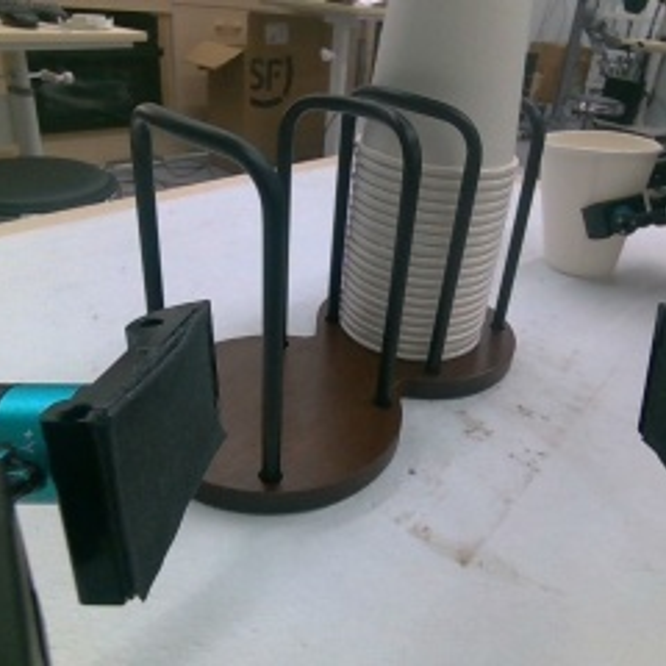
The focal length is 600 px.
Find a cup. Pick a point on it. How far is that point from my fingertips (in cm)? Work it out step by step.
Where the fingertips would meet: pixel (432, 366), depth ~ 11.2 cm
Cup: pixel (595, 162), depth ~ 40.1 cm
Ahead = object depth - fingertip depth = 40.1 - 11.2 = 28.9 cm
Right of the fingertips ~ 13.7 cm
Down from the fingertips ~ -12.0 cm
Straight-line distance = sqrt(ahead**2 + right**2 + down**2) = sqrt(28.9**2 + 13.7**2 + (-12.0)**2) = 34.2 cm
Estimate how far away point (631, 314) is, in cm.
39.9
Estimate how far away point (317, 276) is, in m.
0.40
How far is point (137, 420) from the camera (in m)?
0.07
